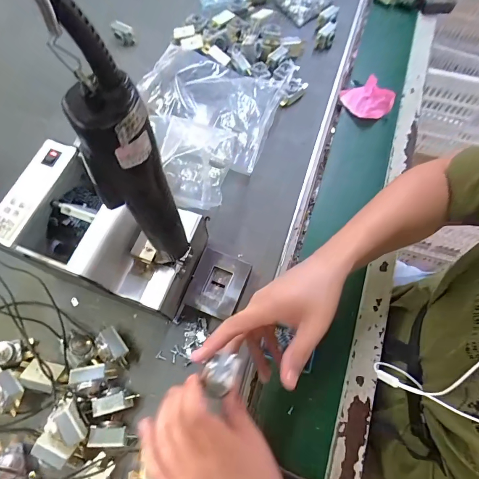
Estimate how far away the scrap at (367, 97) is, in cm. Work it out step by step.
Edge pixels: (348, 88), (381, 118)
Actual size: about 8.5 cm
Apparent size = sqrt((381 - 348)^2 + (118 - 88)^2) = 45 px
Focal length: about 320 px
Depth = focal length * actual size / apparent size = 320 * 8.5 / 45 = 60.4 cm
